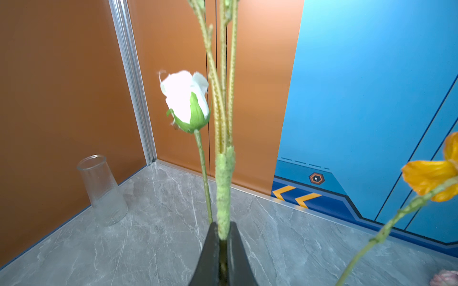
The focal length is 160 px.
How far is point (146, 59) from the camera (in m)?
0.646
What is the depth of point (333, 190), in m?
0.533
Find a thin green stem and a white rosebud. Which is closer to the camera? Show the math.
Thin green stem: pixel (229, 135), depth ≈ 8.3 cm
White rosebud: pixel (183, 87), depth ≈ 15.3 cm
Depths: 8.3 < 15.3
Answer: thin green stem
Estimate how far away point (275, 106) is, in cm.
51.0
